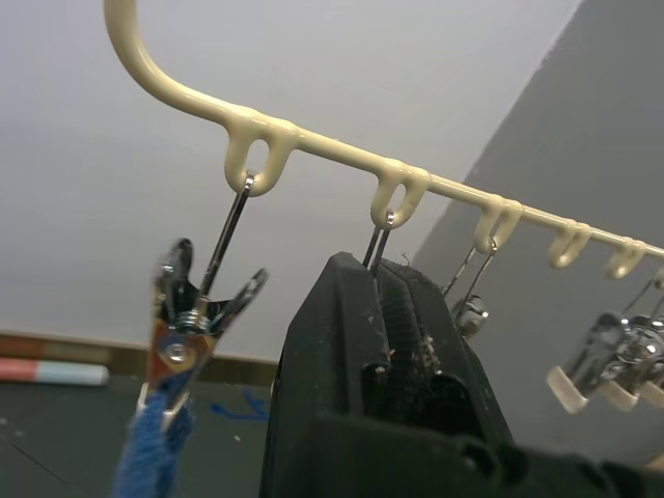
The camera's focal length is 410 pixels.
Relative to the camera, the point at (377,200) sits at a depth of 0.131 metres.
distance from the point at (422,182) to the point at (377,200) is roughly 0.016 metres
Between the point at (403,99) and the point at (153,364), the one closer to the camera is the point at (153,364).
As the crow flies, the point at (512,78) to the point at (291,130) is 0.831 metres.
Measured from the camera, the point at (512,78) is 0.798 metres away.
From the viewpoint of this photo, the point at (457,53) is 0.743 metres away.
